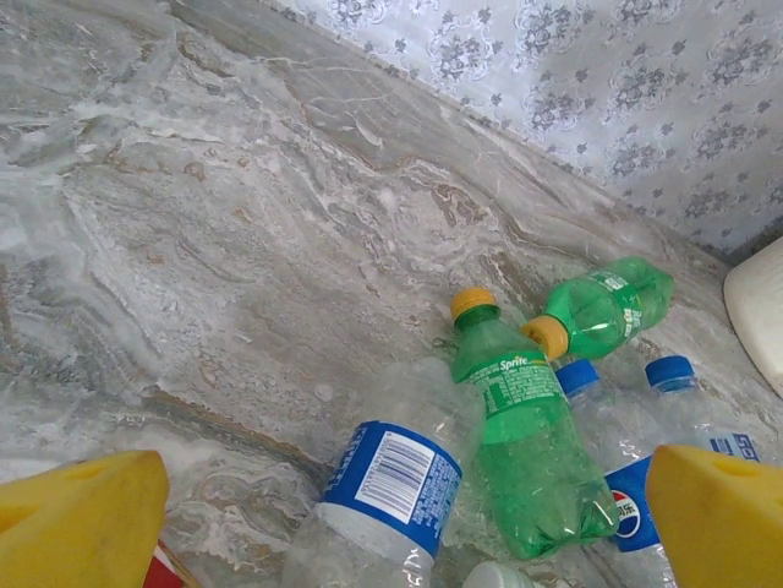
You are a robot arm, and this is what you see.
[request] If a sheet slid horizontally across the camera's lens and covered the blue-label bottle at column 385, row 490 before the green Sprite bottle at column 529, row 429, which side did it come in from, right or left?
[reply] Left.
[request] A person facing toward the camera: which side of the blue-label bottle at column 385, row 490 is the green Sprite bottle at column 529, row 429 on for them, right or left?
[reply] Left.
